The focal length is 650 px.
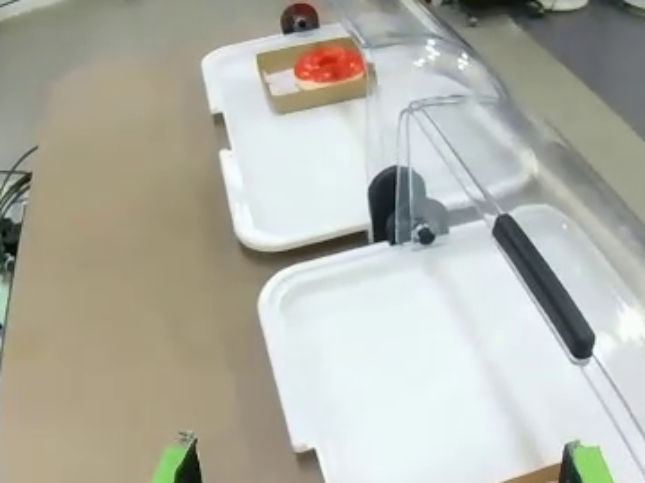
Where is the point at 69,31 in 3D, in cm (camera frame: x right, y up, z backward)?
(-138.9, 115.9, -328.7)

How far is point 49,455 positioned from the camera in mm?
484

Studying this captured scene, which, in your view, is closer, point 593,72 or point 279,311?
point 279,311

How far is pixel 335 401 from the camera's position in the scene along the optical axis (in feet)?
1.59

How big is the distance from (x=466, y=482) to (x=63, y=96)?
0.82 meters

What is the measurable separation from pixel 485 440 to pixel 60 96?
80.9 centimetres

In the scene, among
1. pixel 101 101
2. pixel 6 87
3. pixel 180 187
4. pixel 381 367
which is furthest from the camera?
pixel 6 87

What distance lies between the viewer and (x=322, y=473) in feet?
1.48

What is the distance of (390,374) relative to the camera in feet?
1.63

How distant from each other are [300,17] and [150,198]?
37.0 cm

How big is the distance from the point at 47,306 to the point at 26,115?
2.33 meters

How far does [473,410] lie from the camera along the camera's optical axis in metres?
0.47

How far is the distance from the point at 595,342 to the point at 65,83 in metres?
0.92

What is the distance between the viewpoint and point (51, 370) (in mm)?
550

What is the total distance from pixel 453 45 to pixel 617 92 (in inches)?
83.03

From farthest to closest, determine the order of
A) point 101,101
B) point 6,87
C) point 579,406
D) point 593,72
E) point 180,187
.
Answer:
point 6,87, point 593,72, point 101,101, point 180,187, point 579,406

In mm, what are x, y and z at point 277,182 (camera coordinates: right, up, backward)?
(-48, 63, -695)

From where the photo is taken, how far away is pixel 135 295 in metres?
0.60

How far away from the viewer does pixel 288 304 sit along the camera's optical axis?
550mm

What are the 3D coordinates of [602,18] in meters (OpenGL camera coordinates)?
(1.335, 1.085, -2.826)

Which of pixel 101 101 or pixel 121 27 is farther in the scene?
pixel 121 27

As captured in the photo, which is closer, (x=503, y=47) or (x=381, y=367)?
(x=381, y=367)

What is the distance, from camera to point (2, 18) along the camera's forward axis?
3.68 m
